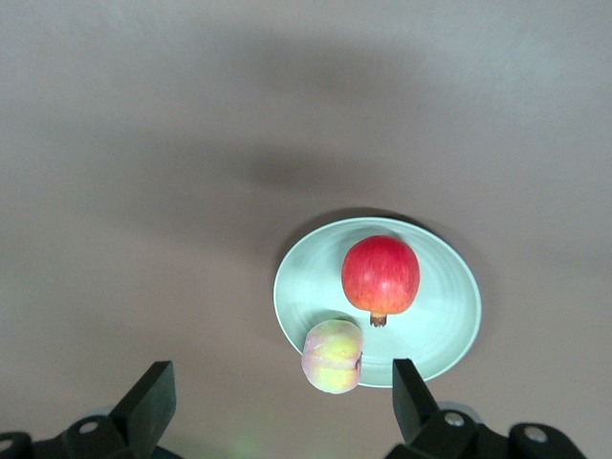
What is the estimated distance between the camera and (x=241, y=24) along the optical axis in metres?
0.34

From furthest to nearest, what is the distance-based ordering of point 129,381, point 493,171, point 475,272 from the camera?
point 129,381 > point 475,272 > point 493,171

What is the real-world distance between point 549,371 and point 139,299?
523mm

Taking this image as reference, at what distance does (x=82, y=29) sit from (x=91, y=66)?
3.5 cm

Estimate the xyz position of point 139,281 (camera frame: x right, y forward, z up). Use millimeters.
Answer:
(-231, 503, -69)

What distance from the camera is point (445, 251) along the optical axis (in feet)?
1.20

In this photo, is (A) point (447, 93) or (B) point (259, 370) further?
(B) point (259, 370)

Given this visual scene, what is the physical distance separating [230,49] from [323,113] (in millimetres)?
107

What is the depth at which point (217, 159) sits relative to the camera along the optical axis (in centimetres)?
40.1

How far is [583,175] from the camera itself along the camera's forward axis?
1.067ft

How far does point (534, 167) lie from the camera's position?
33.2 cm

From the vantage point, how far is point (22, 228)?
512 millimetres

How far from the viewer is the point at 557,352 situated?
40.1 centimetres

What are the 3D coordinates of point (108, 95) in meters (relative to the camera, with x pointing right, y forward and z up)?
(-0.218, 0.400, 0.148)

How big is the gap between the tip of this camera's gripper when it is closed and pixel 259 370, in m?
0.39

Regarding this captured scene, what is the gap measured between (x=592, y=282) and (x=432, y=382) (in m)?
0.21

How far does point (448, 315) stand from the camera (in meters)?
0.40

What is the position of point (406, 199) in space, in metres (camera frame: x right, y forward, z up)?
(0.099, 0.371, 0.032)

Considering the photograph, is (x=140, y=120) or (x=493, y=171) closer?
(x=493, y=171)

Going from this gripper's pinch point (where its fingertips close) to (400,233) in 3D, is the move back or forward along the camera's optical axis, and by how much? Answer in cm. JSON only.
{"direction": "forward", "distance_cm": 21.3}

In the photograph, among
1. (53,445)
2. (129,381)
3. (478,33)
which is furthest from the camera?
(129,381)

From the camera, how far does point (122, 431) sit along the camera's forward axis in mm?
111

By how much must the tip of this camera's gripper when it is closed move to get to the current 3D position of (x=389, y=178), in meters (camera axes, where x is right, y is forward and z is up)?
(0.091, 0.203, 0.112)

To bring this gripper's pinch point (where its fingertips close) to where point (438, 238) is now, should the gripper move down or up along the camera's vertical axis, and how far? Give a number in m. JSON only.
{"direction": "up", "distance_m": 0.052}

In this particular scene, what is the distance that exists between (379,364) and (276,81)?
34.5 centimetres

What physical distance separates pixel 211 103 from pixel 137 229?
0.20 meters
